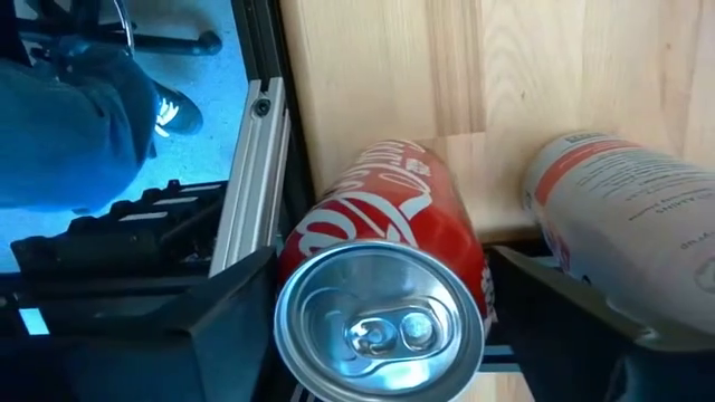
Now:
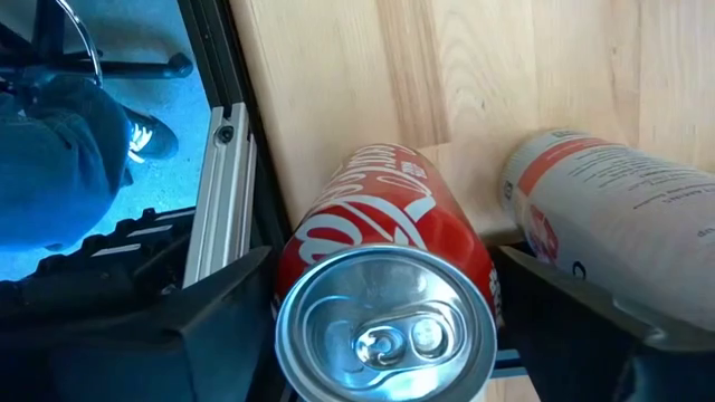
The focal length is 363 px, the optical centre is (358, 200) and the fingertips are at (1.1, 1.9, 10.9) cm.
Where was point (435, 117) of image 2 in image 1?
[472, 104]
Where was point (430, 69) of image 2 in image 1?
[472, 54]
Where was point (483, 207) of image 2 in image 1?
[507, 202]
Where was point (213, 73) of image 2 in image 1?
[254, 44]
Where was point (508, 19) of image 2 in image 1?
[558, 9]
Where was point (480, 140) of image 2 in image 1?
[516, 130]
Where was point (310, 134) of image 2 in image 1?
[343, 113]
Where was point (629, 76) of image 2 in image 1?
[681, 76]
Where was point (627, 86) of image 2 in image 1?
[678, 86]
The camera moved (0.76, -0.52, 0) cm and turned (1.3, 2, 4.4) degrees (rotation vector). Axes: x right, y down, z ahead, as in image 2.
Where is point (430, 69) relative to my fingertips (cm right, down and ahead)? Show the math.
In image 1: (472, 54)
Lens distortion: small
Corrected for the turn = (472, 54) rotated by (-1.3, -2, -4.4) degrees = (446, 57)
Parallax in x = 446 - 430 = 16 px
Pixels from centre = 446 - 358 = 88 px
Depth = (focal length * move right - pixels from centre * move ahead) / parallax = (363 * 0.76 - 88 * 0) / 16 = (275.88 - 0) / 16 = 275.88 / 16 = 17.2 cm
Right of the camera = (x - centre x) * depth / focal length = (430 - 358) * 17.2 / 363 = 3.4 cm
Down from the camera = (y - centre y) * depth / focal length = (69 - 200) * 17.2 / 363 = -6.2 cm
From the fingertips = (right, down, depth) - fingertips = (3.4, -6.2, 17.2) - (1.1, 1.9, 10.9) = (2.3, -8.1, 6.3) cm
Between the fingers? no
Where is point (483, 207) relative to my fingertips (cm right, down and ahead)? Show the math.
In image 1: (507, 202)
Lens distortion: small
Corrected for the turn = (507, 202) rotated by (-1.3, -2, -4.4) degrees = (492, 199)
Parallax in x = 492 - 483 = 9 px, too small to triangulate
Depth by eye ≈ 18.5 cm
Right of the camera = (x - centre x) * depth / focal length = (483 - 358) * 18.5 / 363 = 6.4 cm
Down from the camera = (y - centre y) * depth / focal length = (207 - 200) * 18.5 / 363 = 0.4 cm
From the fingertips = (right, down, depth) - fingertips = (6.4, 0.4, 18.5) - (1.1, 1.9, 10.9) = (5.3, -1.5, 7.6) cm
Between the fingers? no
